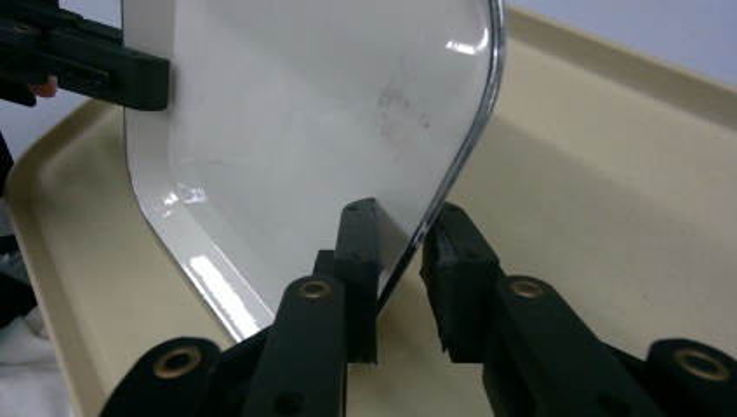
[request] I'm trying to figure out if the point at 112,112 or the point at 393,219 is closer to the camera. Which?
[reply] The point at 393,219
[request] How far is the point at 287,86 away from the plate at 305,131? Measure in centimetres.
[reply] 2 cm
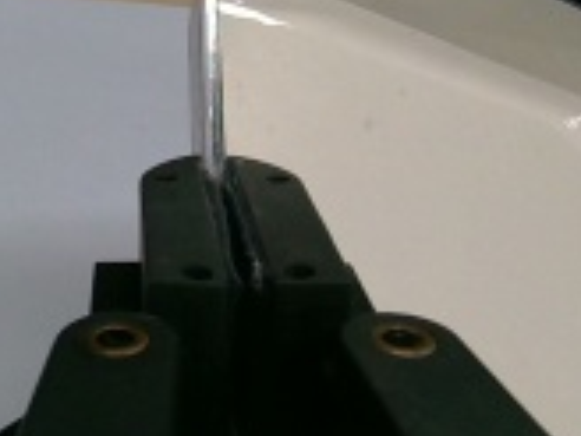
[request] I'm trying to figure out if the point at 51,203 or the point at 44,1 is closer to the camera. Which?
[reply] The point at 51,203
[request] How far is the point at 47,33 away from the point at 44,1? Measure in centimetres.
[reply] 3 cm
